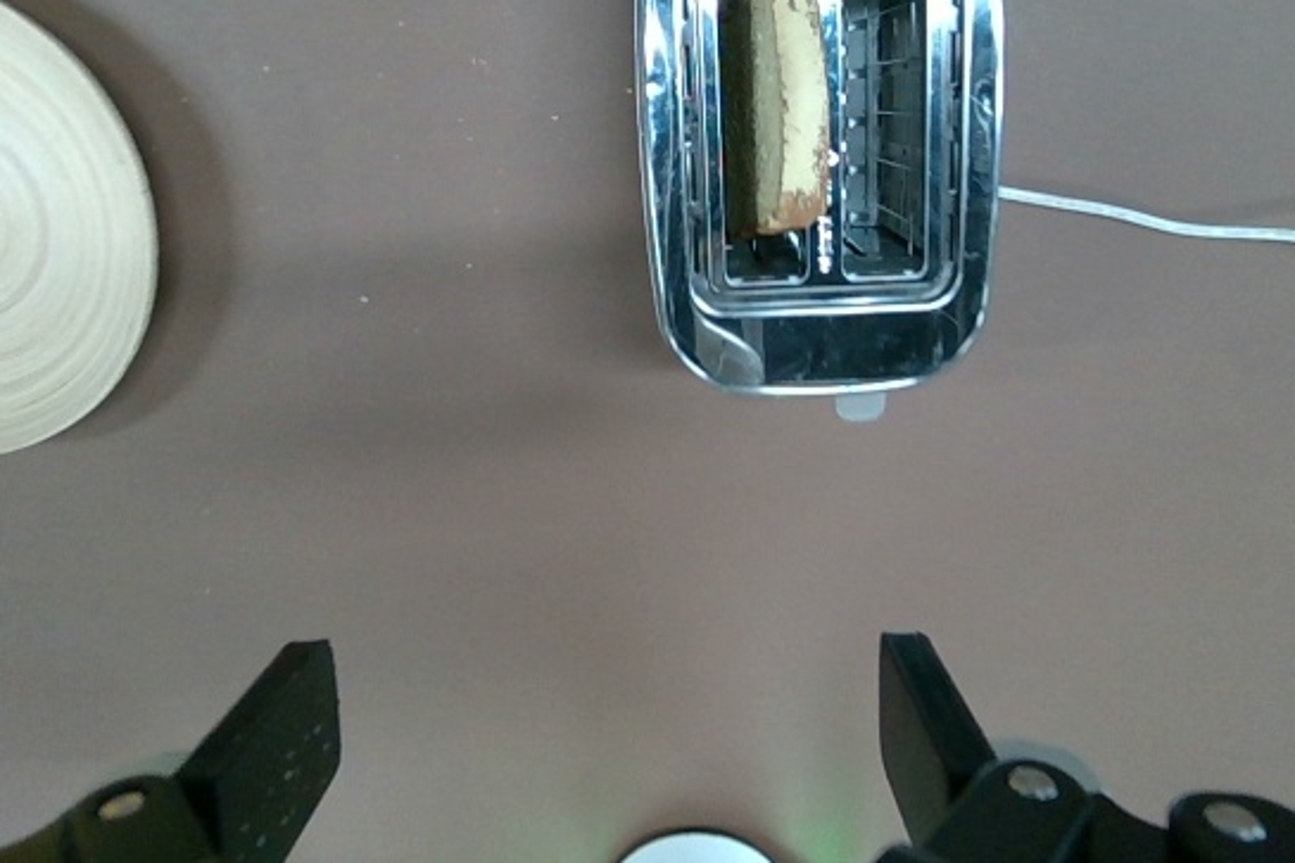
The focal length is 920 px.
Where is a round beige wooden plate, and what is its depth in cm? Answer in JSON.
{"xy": [29, 205], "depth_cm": 57.2}
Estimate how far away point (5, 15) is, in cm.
52.4
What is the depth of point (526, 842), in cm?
69.2
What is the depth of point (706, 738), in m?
0.67
